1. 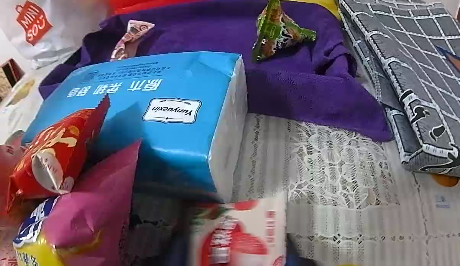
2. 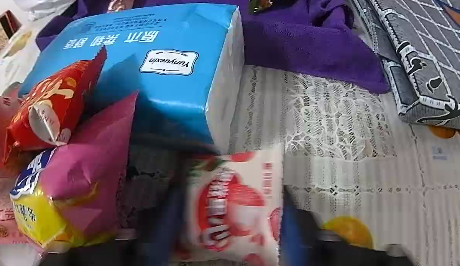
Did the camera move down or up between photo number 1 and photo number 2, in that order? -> down
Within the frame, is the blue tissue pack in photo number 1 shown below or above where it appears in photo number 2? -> below
